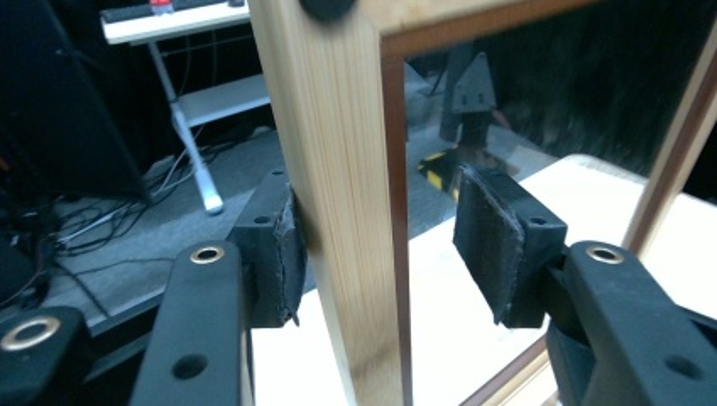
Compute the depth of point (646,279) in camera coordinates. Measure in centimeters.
6.2 cm
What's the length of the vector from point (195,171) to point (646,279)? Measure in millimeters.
1911 mm
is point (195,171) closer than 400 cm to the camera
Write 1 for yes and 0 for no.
1
